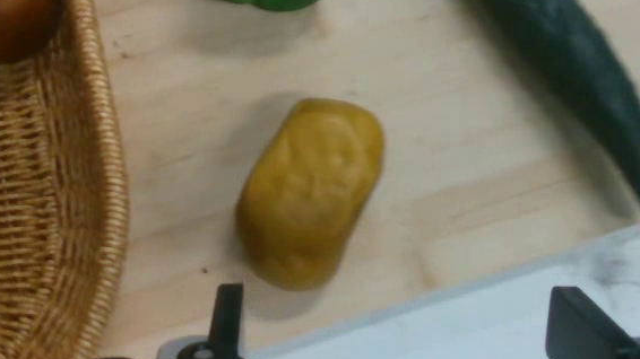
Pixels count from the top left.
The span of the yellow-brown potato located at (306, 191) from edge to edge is 51 mm.
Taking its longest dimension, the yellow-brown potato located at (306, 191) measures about 88 mm.
